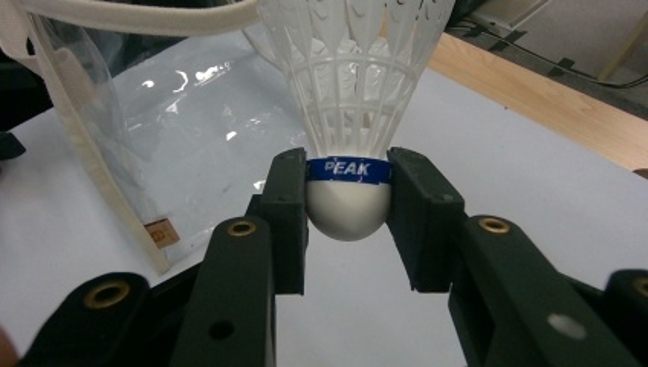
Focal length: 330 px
**Question:** i need the depth for the spot at pixel x=459, y=254
Report lengths in cm. Return JSON.
**Answer:** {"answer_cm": 8}

**Question:** Point to the shuttlecock. Return JSON.
**Answer:** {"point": [349, 115]}

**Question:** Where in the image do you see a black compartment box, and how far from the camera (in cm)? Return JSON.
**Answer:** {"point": null, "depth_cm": null}

